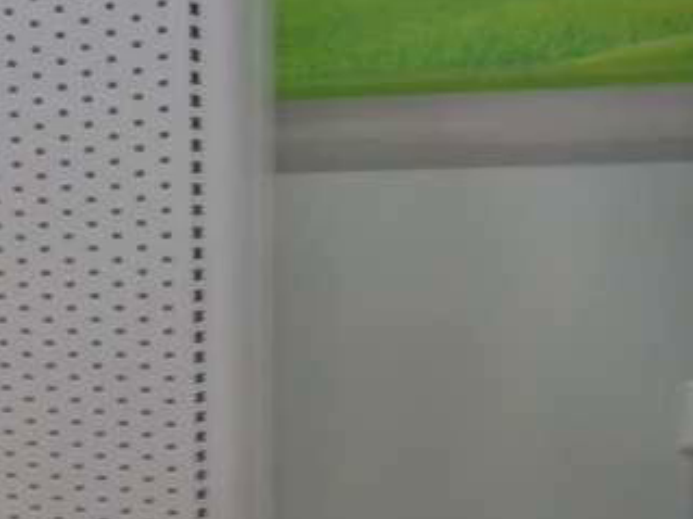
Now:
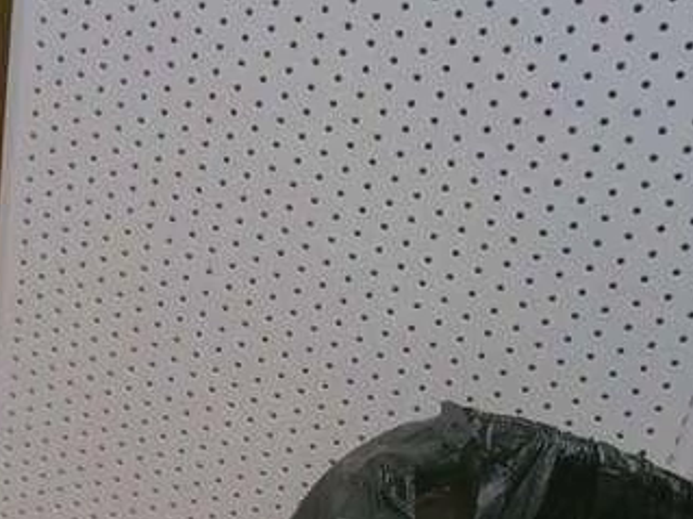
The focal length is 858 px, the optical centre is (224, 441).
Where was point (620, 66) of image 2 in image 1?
[59, 184]
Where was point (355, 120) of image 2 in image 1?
out of view
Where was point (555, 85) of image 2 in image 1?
[13, 210]
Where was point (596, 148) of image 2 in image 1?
[63, 257]
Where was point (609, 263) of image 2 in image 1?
[104, 354]
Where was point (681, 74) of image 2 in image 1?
[108, 183]
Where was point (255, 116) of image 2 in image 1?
out of view
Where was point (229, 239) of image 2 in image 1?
out of view
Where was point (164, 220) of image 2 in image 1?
out of view
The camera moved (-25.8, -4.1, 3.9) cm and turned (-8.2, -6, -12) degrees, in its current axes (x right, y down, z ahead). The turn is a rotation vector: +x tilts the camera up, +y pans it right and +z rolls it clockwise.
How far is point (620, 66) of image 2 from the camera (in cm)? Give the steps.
Match in image 1: (59, 184)
Lens distortion: small
Corrected for the turn = (59, 184) rotated by (8.2, 6, 12) degrees = (216, 27)
Shift in x = 216 - 620 = -404 px
Pixels from centre = 216 - 224 = -8 px
Depth = (focal length * move right - pixels from centre * move ahead) / shift = (858 * (-25.8) - (-8) * 3.9) / (-404) = (-22136.4 - (-31.2)) / (-404) = -22105.2 / (-404) = 54.7 cm
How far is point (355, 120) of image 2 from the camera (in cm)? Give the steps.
Match in image 1: out of view, so can't triangulate
Depth: about 59.8 cm
